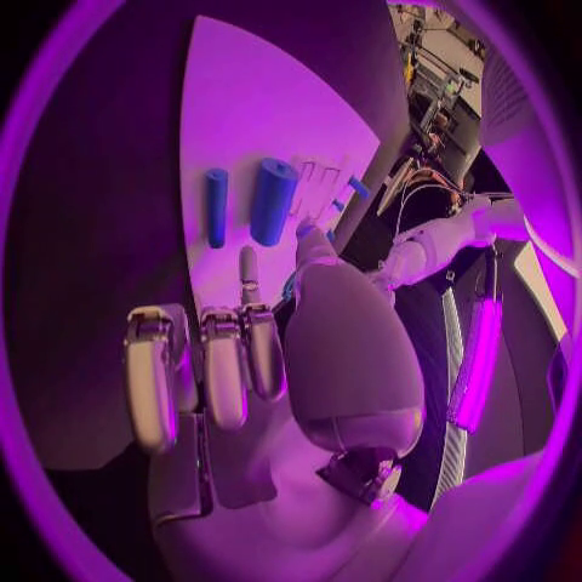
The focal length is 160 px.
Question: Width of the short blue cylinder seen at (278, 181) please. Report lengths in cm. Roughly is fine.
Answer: That'd be about 3 centimetres.

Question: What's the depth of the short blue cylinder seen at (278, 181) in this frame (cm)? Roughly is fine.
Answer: It's about 11 centimetres away.

